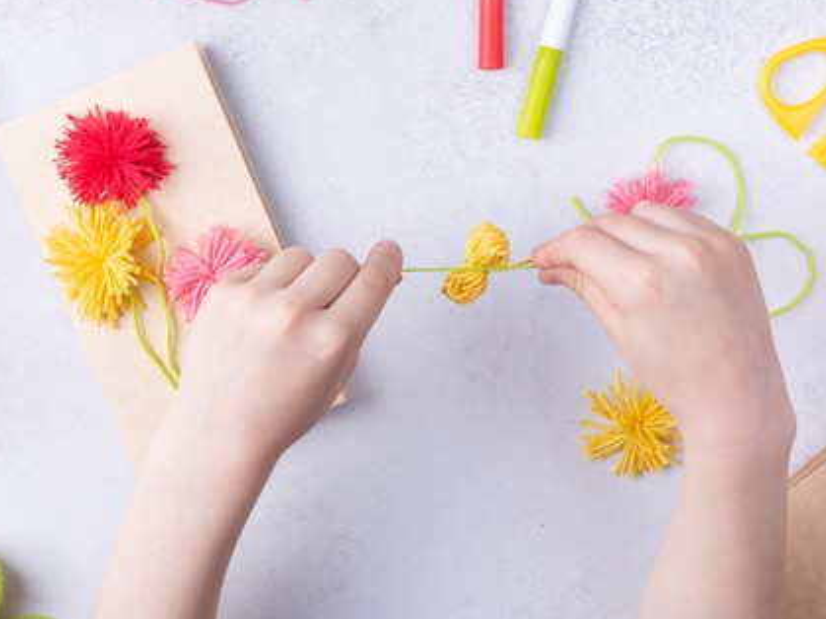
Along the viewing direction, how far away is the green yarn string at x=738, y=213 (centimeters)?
74.6
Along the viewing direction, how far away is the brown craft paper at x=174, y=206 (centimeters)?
74.4
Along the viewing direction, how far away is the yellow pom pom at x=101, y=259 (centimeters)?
73.1
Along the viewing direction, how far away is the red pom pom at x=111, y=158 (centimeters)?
72.7
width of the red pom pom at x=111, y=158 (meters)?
0.051
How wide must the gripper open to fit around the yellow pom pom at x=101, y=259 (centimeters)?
4.6
